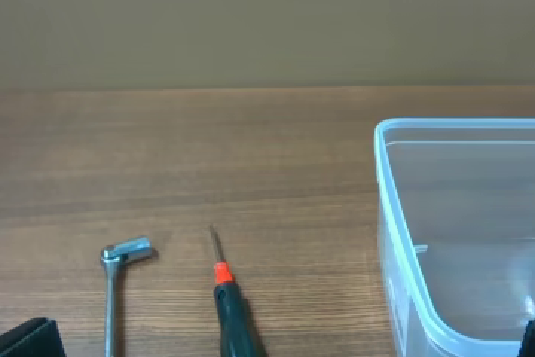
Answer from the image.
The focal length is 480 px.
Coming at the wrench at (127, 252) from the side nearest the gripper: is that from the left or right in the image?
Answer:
right
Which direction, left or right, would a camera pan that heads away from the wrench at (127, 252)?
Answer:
right
